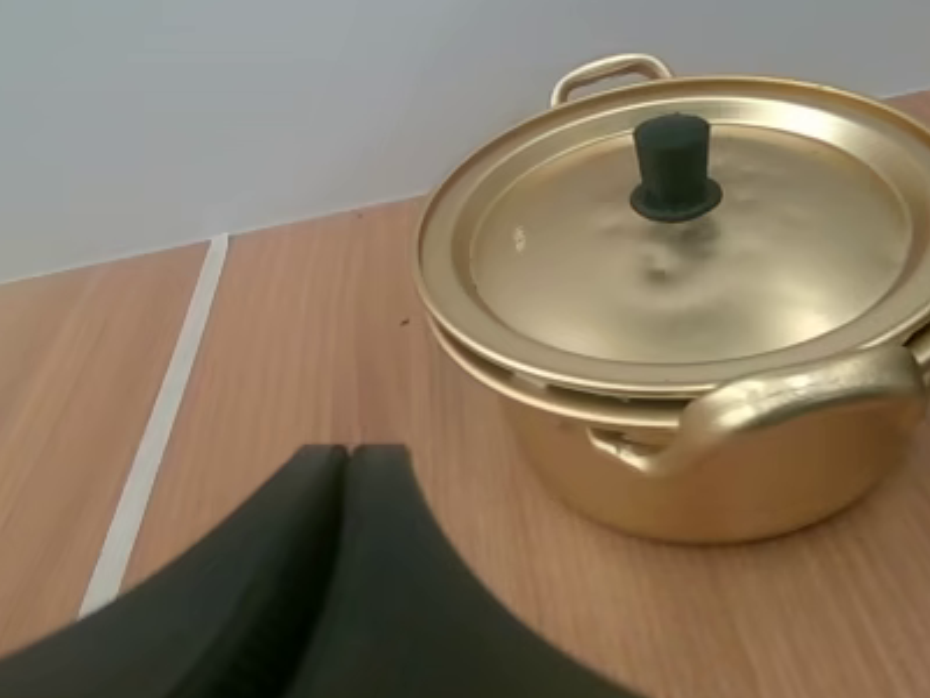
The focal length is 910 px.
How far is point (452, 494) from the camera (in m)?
0.306
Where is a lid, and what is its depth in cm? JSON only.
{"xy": [624, 247], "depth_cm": 26.7}
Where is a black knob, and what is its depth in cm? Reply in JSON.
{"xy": [677, 194], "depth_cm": 27.0}
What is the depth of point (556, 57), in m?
0.462
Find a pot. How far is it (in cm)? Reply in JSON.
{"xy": [707, 278], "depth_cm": 24.7}
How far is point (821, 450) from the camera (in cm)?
23.0
